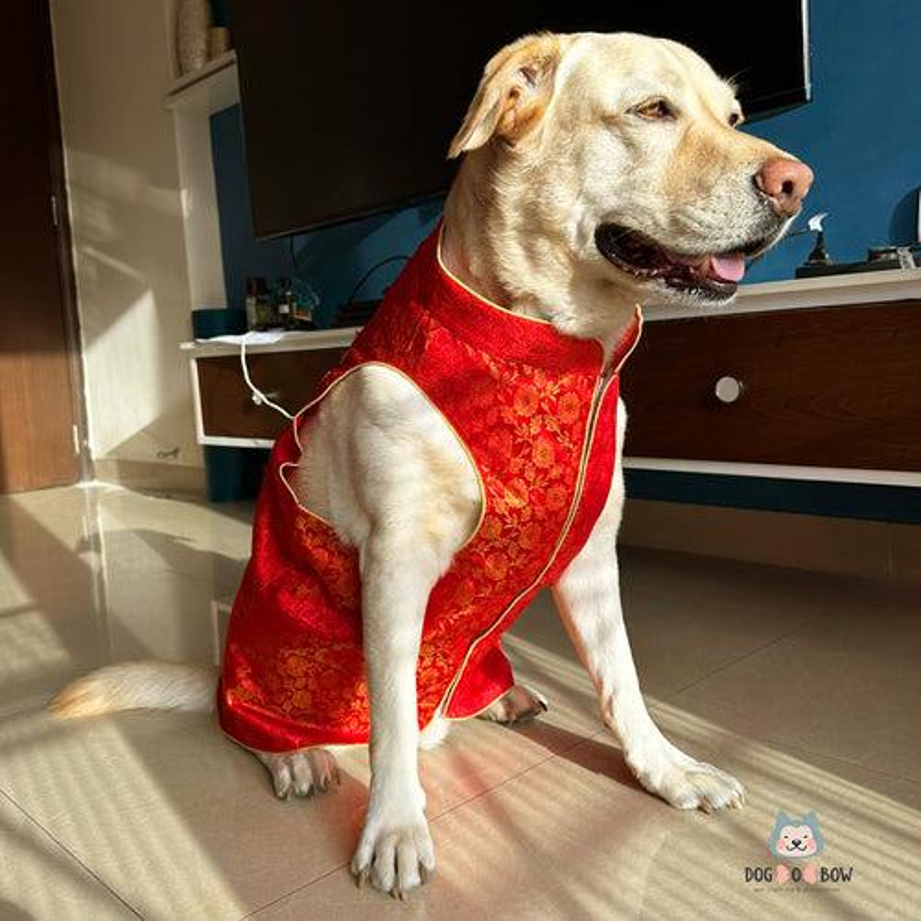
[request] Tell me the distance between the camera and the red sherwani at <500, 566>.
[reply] Approximately 114.5 centimeters.
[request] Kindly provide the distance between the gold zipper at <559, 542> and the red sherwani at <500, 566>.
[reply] Approximately 5.8 centimeters.
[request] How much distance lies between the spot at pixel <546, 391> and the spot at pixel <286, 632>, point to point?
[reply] Approximately 33.9 centimeters.
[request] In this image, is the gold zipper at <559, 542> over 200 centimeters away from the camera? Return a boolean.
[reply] False
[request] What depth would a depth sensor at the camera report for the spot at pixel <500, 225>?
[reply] Approximately 115.0 centimeters.
